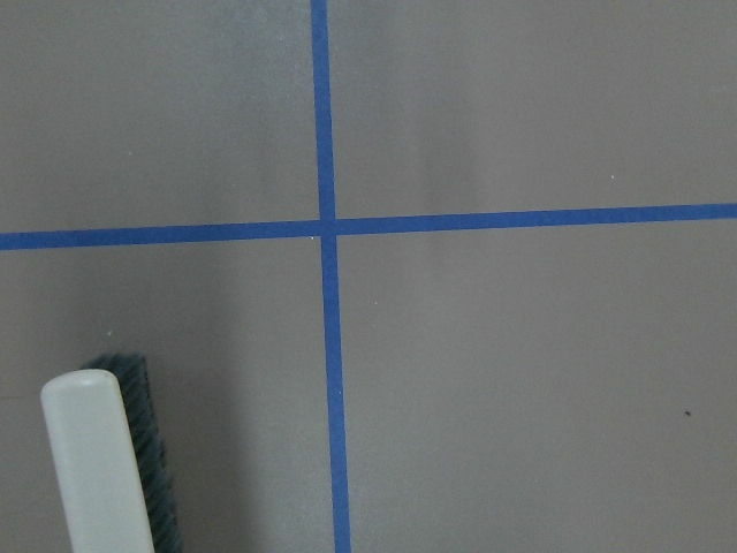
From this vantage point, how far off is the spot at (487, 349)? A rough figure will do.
~0.34 m.
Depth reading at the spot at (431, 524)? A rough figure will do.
~0.33 m.
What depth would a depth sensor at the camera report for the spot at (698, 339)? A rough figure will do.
~0.35 m.
